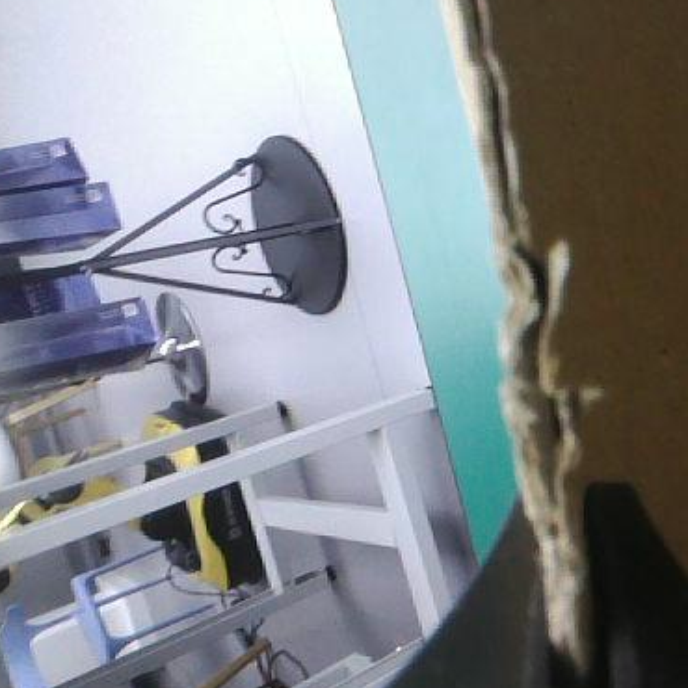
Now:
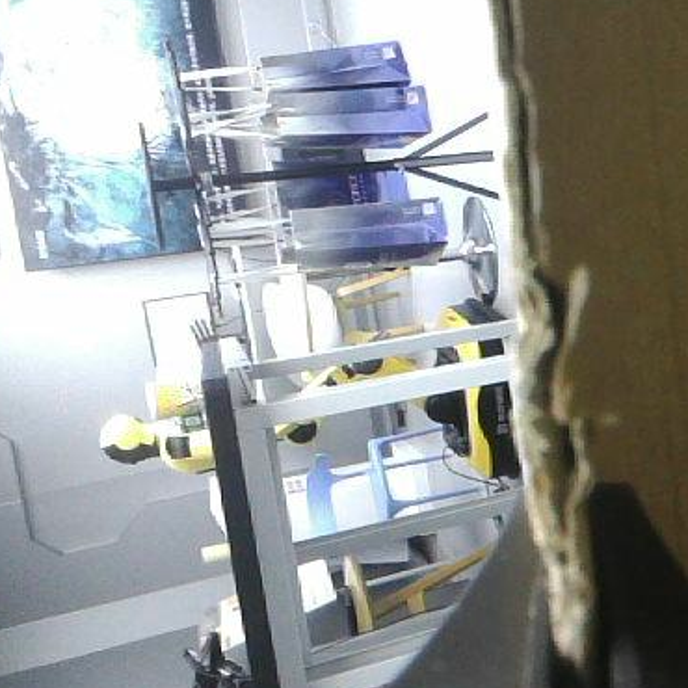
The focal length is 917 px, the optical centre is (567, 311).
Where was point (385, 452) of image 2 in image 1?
[93, 588]
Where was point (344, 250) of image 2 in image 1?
[33, 367]
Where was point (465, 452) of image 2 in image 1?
[195, 567]
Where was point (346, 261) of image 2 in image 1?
[37, 379]
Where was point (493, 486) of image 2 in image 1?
[231, 597]
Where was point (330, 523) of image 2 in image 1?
[36, 681]
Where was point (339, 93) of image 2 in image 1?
[3, 199]
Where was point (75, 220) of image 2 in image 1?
out of view
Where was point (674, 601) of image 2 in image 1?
on the gripper
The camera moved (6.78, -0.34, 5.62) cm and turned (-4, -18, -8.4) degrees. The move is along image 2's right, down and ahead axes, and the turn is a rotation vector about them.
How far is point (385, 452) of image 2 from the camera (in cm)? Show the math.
Match in image 1: (93, 588)
Lens distortion: small
Without the rotation = (93, 588) rotated by (4, 18, 8.4) degrees = (394, 451)
Parallax in x = 394 - 385 = 9 px, too small to triangulate
Estimated depth: about 493.0 cm
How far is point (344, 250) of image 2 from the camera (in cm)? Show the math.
Match in image 1: (33, 367)
Lens distortion: too large to triangulate
Estimated depth: about 240.2 cm
